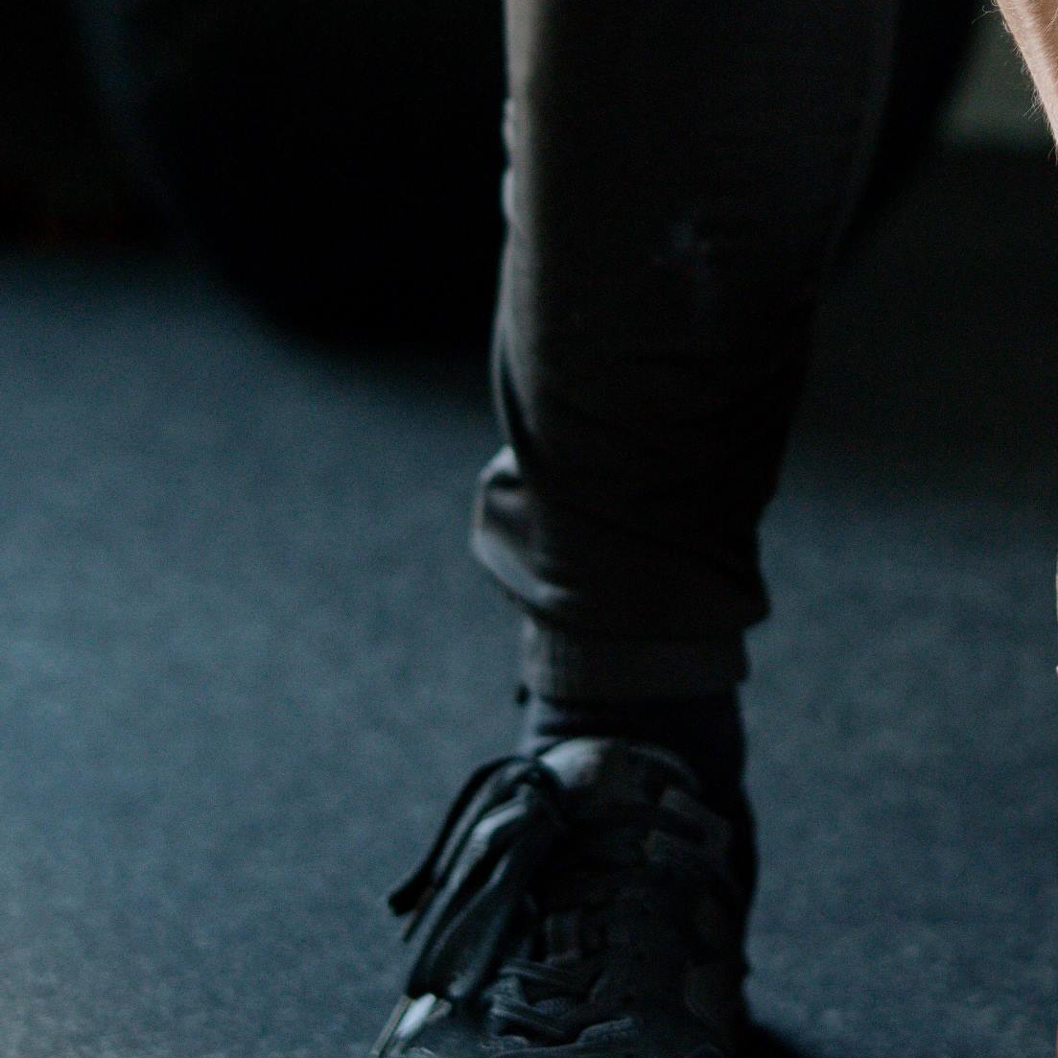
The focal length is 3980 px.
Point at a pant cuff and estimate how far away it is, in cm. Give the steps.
Location: (625, 666)
Endpoints: (522, 666), (743, 669)
Span in the image = sqrt((743 - 522)^2 + (669 - 666)^2) = 221 px
Physical span ≈ 7.4 cm
Distance = focal length * physical span / span in the image = 3980 * 7.4 / 221 = 133.3 cm
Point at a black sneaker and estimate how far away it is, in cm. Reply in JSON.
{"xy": [562, 1046], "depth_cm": 122.7}
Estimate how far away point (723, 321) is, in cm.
132.7
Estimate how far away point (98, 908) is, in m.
1.442
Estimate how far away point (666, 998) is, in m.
1.247
